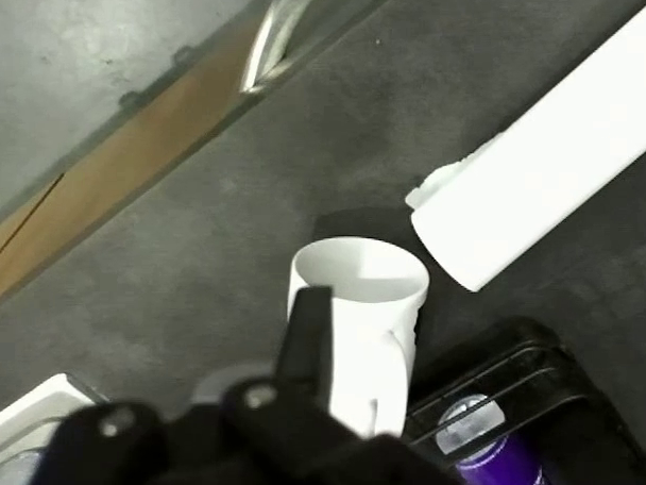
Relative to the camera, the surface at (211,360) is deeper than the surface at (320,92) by 0.093 m.
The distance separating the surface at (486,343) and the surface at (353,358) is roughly 0.144 m.
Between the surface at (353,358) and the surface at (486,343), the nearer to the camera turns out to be the surface at (353,358).
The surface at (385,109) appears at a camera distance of 0.497 m.
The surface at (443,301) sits 0.562 m from the camera.
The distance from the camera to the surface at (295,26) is 0.580 m.
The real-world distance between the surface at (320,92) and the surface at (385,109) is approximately 0.043 m.
